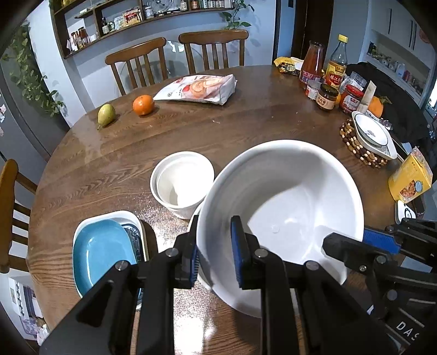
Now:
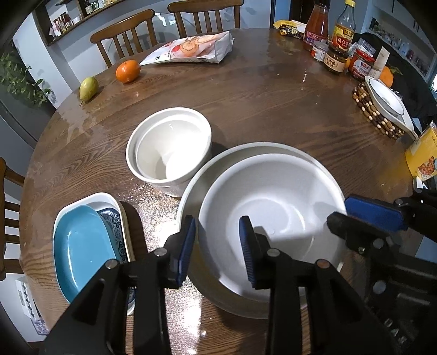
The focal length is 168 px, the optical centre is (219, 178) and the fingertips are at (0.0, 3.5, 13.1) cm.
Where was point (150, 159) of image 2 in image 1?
[167, 188]
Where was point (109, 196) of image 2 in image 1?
[131, 214]
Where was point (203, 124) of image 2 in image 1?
[208, 166]
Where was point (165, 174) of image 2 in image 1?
[177, 201]
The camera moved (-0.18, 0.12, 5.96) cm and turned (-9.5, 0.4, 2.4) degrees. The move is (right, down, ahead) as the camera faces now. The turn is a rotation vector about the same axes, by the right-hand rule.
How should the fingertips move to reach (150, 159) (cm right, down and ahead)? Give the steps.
Same point in image 1: (167, 188)
Lens distortion: too large to triangulate
Depth by eye ~ 17.8 cm
Right of the camera ~ -7.8 cm
Down from the camera ~ -2.1 cm
Offset = (right, down, depth) - fingertips = (-7.8, -2.1, 17.8) - (0.0, 3.5, 13.1) = (-7.8, -5.6, 4.7) cm
If I closed now, would that point be between the fingertips? no
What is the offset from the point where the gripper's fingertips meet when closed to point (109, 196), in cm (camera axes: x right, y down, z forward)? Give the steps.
Same point in image 1: (131, 214)
Lens distortion: too large to triangulate
Depth by eye ~ 16.0 cm
Right of the camera ~ -12.4 cm
Down from the camera ~ 2.0 cm
Offset = (right, down, depth) - fingertips = (-12.4, 2.0, 16.0) - (0.0, 3.5, 13.1) = (-12.4, -1.5, 2.9) cm
If I closed now, would that point be between the fingertips? no
